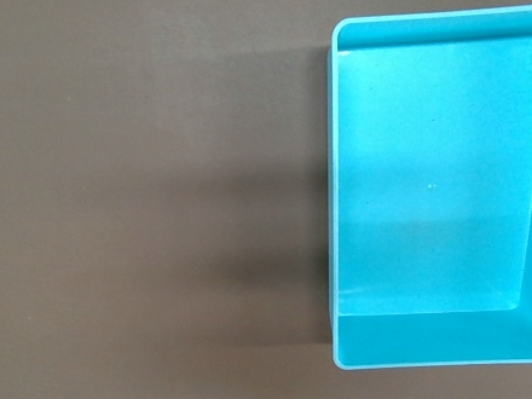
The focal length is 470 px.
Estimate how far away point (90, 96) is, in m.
0.493
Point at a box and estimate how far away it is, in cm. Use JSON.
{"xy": [452, 183], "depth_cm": 50.5}
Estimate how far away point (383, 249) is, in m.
0.530
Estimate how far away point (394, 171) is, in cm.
50.4
